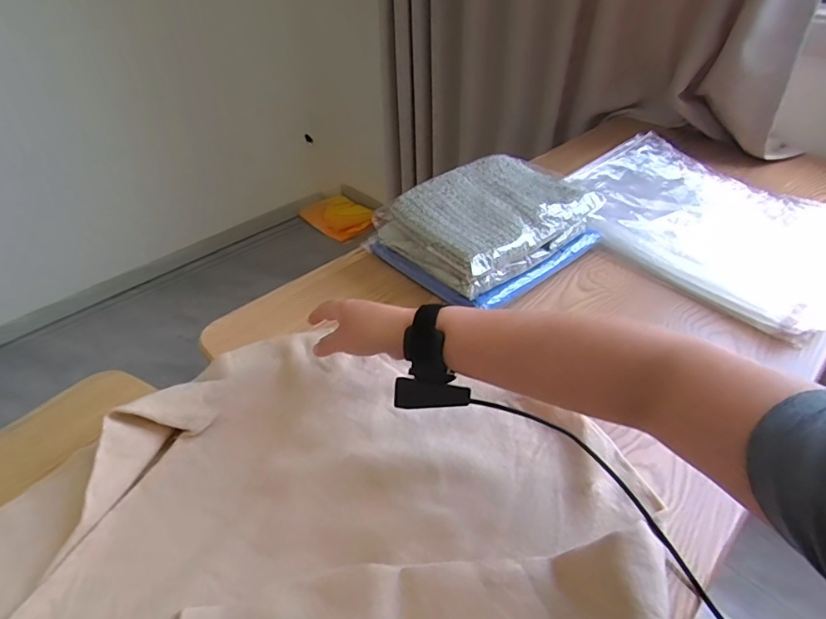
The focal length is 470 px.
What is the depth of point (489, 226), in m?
0.643
